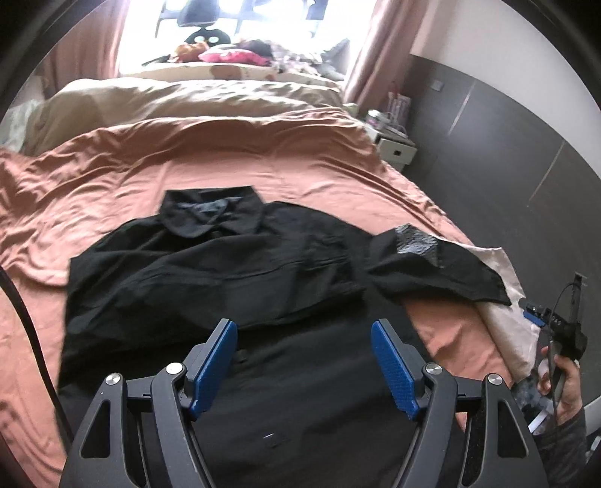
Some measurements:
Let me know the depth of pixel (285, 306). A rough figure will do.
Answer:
That's 29 cm.
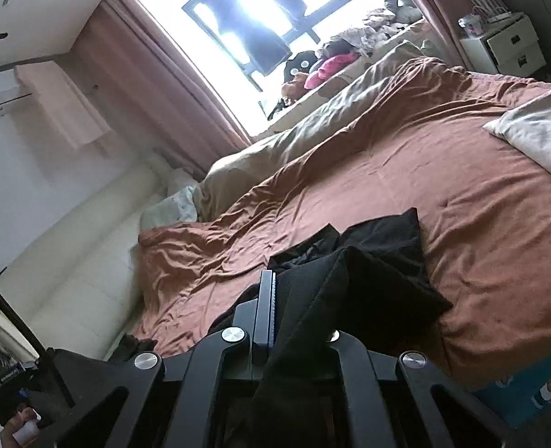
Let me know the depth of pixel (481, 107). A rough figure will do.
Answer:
That's 50 cm.
